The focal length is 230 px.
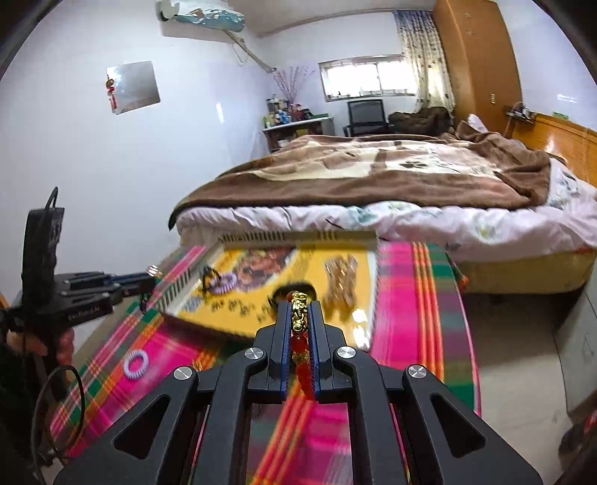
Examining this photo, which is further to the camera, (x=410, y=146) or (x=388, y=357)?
(x=410, y=146)

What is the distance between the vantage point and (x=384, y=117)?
2167 mm

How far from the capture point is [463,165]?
2.861 feet

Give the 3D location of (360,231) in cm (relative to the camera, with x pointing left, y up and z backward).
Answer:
(-11.1, 3.3, -38.9)

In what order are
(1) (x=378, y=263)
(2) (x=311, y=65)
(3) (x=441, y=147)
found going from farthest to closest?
(2) (x=311, y=65)
(3) (x=441, y=147)
(1) (x=378, y=263)

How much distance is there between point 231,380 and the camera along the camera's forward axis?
62 mm

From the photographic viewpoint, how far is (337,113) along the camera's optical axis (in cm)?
242.2

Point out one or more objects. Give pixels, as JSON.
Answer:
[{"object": "purple coil band", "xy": [136, 364]}, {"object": "red bead bracelet", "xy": [300, 343]}]

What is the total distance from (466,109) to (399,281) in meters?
2.19

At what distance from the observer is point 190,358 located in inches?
10.50

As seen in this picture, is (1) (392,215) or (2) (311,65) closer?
(1) (392,215)

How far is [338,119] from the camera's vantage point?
8.036 ft

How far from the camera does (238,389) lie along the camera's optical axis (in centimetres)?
5.9

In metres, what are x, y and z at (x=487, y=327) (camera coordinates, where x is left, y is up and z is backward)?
(-0.708, -0.285, -0.599)

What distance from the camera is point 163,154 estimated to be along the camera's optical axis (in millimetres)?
1368

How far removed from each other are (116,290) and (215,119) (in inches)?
82.74

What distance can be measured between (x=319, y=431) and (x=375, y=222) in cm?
52.3

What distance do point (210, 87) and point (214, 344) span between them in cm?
221.5
